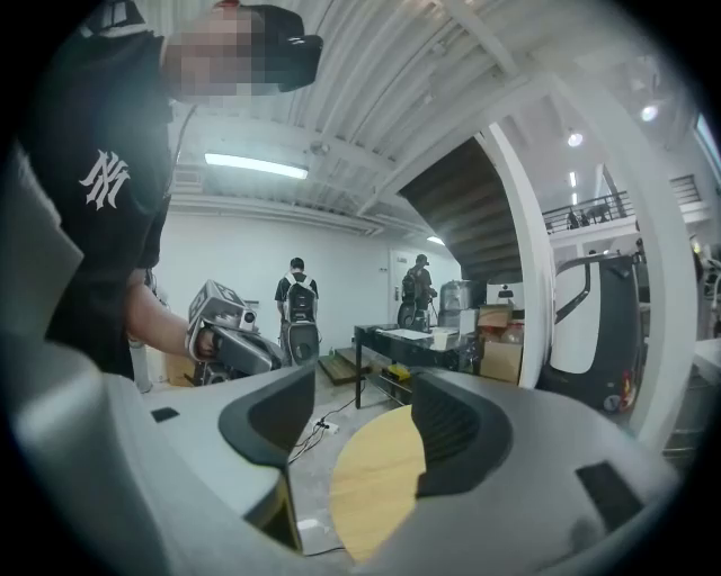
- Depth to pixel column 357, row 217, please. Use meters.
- Close to 3.073 meters.
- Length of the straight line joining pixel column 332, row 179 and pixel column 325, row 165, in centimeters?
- Looks like 28.8 centimeters.
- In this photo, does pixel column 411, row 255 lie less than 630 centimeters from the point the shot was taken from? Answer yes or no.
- yes
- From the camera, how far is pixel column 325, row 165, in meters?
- About 1.982 meters.
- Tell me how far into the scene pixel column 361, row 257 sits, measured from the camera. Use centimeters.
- It's 348.6 centimeters away.
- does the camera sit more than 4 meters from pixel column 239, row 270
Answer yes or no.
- no
